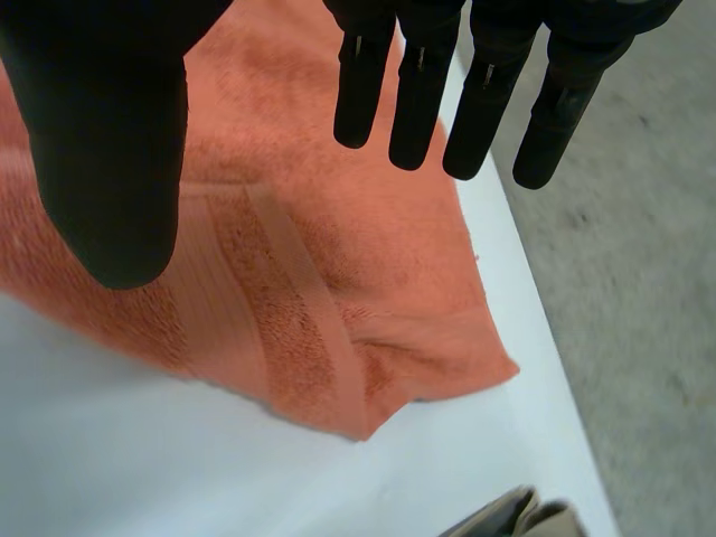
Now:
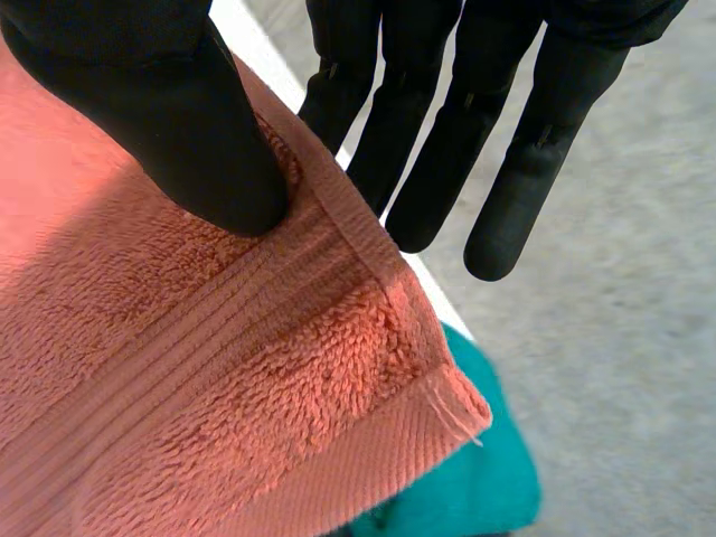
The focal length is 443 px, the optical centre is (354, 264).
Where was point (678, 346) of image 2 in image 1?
out of view
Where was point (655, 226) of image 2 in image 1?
out of view
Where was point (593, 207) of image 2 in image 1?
out of view
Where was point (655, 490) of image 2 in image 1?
out of view
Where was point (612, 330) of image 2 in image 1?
out of view
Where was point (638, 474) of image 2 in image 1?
out of view
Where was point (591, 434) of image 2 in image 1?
out of view
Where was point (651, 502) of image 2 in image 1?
out of view
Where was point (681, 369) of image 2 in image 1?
out of view
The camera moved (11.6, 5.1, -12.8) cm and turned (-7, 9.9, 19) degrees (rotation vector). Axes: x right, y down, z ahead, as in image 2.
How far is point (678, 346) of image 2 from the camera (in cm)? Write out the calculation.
Same point in image 1: out of view, so can't triangulate
Estimated depth ≈ 58.4 cm
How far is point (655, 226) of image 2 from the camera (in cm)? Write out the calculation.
Same point in image 1: out of view, so can't triangulate
Estimated depth ≈ 54.0 cm
